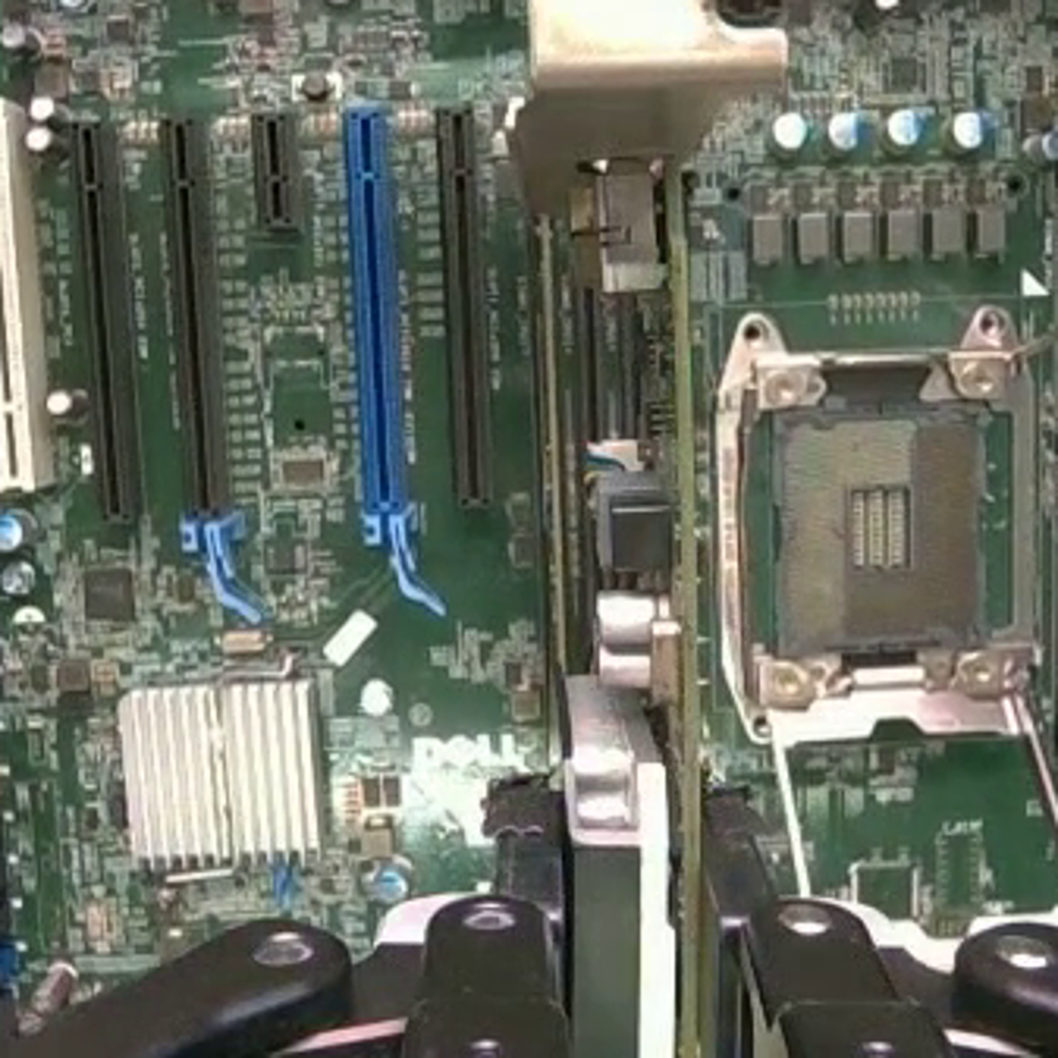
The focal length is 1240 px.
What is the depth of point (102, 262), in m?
0.276
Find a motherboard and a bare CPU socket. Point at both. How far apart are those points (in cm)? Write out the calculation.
Motherboard: at (299, 378), depth ≈ 28.5 cm
Bare CPU socket: at (880, 519), depth ≈ 29.3 cm
Difference in the image plane ≈ 14.0 cm
Depth difference = 29.3 - 28.5 = 0.8 cm
Total distance = √(difference in the image plane² + depth difference²) = √(14.0² + 0.8²) = 14.0 cm
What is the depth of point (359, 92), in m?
0.279
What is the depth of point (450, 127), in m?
0.277
